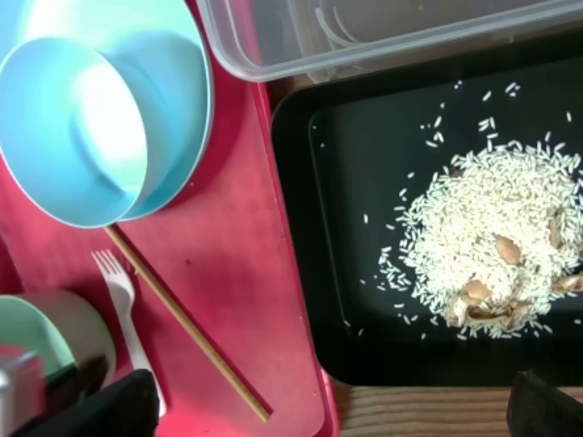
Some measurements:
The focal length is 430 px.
gripper close to the red tray at (212, 242): should it move right or left to back off?
Answer:
Right.
Would the thin wooden chopstick at (200, 340) have to move left to line up with the gripper? Return a boolean.
Answer:
False
In this photo, which way must the red tray at (212, 242) travel vertically to reach the thin wooden chopstick at (200, 340): up or down?
Answer:
Down.
